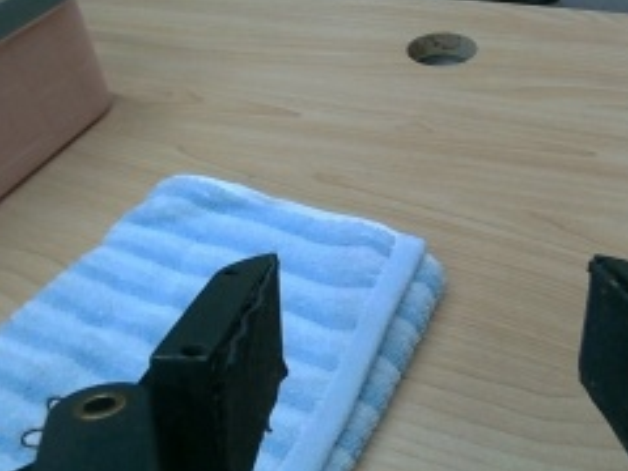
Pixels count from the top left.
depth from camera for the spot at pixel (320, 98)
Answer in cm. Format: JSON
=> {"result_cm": 37}
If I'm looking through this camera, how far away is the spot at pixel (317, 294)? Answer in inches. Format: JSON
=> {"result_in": 9}
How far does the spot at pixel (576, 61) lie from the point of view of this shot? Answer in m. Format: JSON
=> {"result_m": 0.36}
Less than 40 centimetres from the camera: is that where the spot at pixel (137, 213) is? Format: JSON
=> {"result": true}
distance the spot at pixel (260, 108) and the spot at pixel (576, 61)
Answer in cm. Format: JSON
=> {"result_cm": 21}
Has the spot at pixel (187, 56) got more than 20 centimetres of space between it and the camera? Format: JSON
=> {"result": true}
